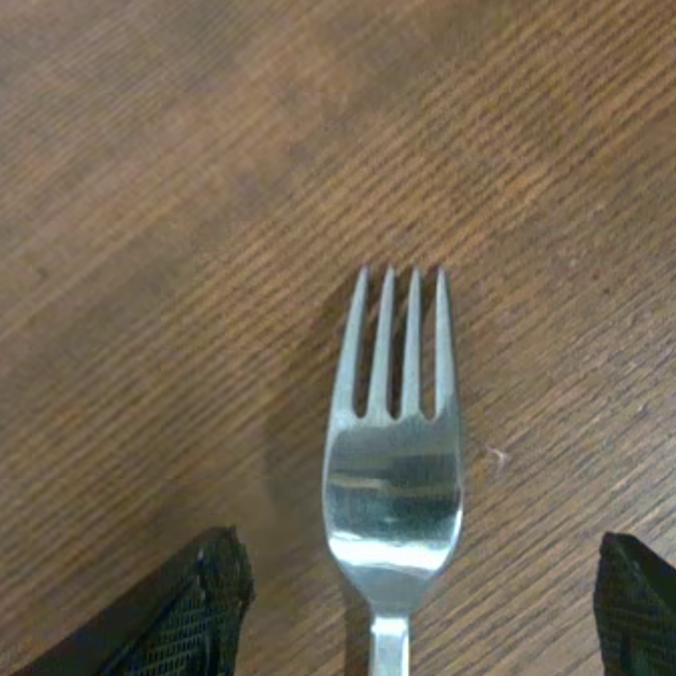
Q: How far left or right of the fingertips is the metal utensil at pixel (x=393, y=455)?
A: 0.4 cm to the left
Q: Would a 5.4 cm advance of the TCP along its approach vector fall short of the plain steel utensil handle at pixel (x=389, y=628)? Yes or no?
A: no
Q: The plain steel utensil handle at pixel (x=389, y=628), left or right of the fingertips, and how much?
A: 0.5 cm to the left
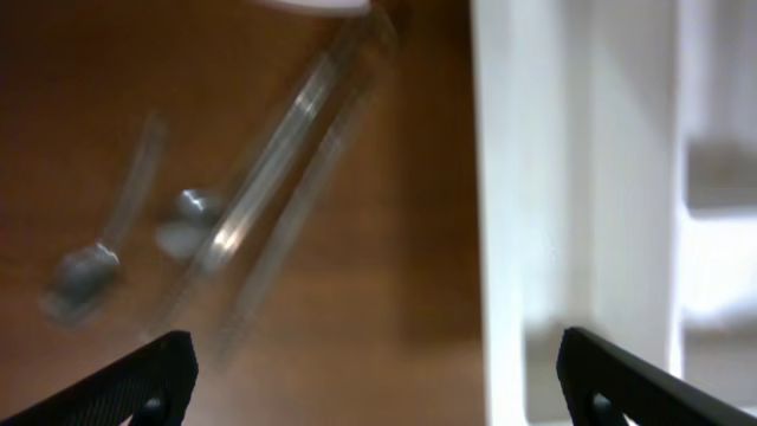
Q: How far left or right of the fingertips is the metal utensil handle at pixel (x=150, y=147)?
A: 13.3 cm to the left
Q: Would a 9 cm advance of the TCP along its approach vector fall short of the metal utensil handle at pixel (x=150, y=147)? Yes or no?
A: yes
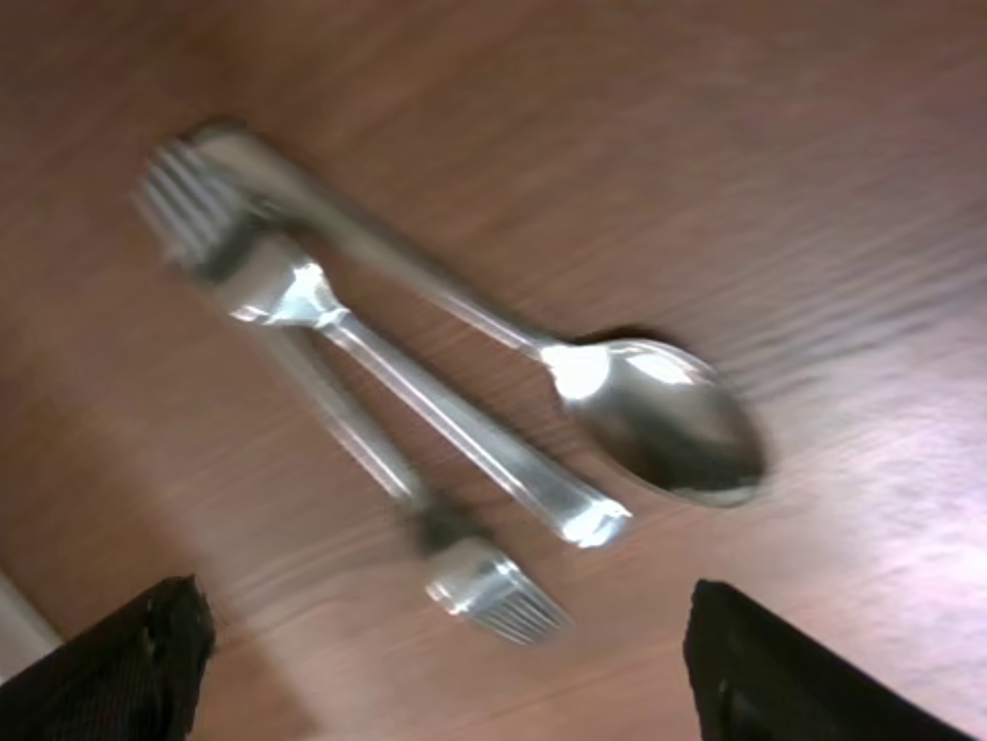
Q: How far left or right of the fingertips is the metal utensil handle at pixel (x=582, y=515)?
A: 4.8 cm to the right
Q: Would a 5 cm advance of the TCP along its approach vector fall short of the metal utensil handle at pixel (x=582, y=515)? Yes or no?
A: yes
